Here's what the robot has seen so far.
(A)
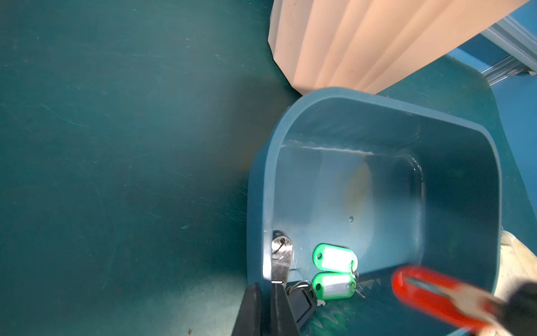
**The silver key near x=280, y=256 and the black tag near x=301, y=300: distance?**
around 4.1 centimetres

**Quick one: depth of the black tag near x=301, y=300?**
around 15.9 centimetres

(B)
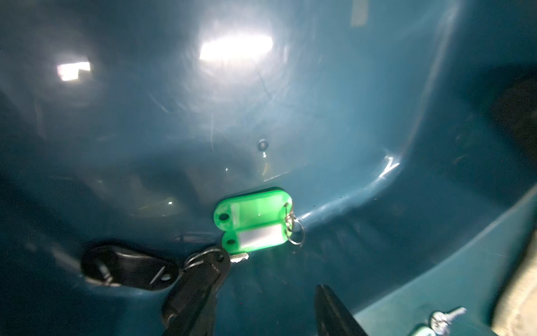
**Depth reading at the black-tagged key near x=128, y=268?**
around 11.0 centimetres

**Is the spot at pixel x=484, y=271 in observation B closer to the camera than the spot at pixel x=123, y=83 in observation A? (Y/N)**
N

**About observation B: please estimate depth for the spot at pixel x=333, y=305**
around 7.4 centimetres

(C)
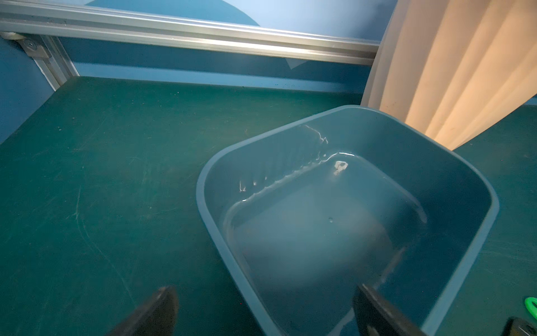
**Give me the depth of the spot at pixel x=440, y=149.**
around 18.4 centimetres

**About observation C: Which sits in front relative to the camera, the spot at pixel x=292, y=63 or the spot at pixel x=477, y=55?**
the spot at pixel x=477, y=55

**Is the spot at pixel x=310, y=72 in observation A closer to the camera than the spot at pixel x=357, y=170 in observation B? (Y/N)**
N

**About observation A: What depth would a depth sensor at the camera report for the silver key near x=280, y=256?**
around 15.4 centimetres

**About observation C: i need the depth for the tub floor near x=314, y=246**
around 17.4 centimetres

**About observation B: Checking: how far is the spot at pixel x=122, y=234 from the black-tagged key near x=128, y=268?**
around 1.9 centimetres

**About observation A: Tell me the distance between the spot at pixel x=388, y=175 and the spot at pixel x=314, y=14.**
around 18.0 centimetres

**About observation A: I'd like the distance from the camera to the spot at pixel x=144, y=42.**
around 16.0 centimetres

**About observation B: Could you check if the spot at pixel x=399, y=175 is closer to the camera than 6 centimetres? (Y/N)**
N

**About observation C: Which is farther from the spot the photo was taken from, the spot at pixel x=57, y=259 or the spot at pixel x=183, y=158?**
the spot at pixel x=183, y=158

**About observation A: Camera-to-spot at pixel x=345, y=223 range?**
around 19.8 centimetres

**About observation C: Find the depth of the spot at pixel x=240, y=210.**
around 18.6 centimetres

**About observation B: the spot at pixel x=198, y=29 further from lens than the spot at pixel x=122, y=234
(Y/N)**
N

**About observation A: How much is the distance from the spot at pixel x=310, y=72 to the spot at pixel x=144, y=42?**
around 14.6 centimetres

